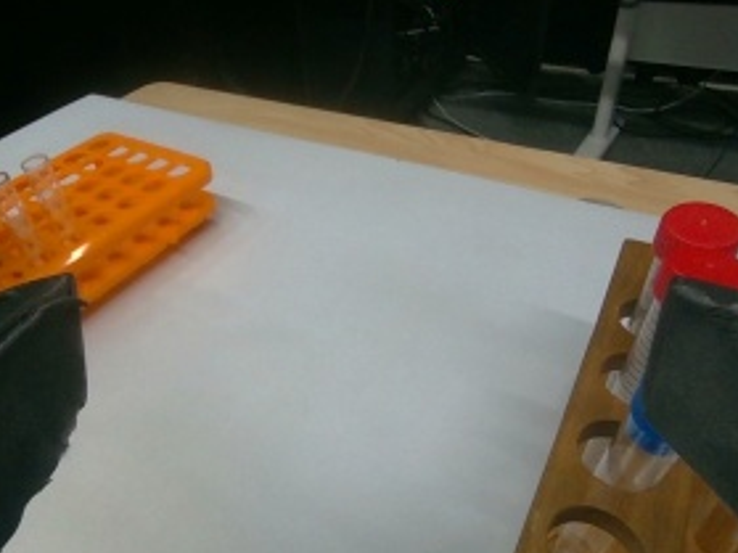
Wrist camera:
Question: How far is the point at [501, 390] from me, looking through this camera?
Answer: I'd estimate 29.3 centimeters.

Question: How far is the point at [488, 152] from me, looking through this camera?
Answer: I'd estimate 51.5 centimeters.

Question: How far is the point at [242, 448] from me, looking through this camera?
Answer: I'd estimate 27.0 centimeters.

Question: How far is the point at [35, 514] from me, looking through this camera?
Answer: I'd estimate 24.4 centimeters.

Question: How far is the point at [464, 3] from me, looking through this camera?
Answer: I'd estimate 201.0 centimeters.

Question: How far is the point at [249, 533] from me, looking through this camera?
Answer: I'd estimate 23.8 centimeters.

